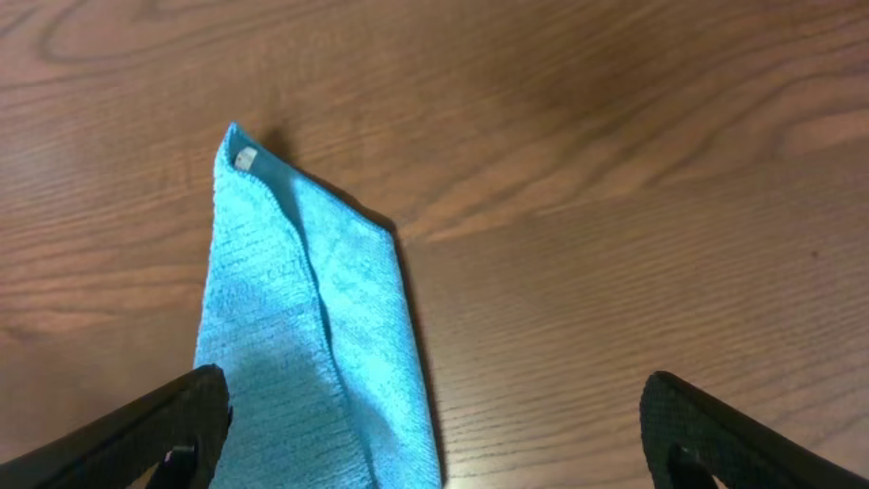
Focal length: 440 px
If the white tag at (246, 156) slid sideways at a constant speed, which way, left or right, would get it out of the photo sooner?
left
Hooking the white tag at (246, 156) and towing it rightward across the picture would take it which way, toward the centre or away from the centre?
toward the centre
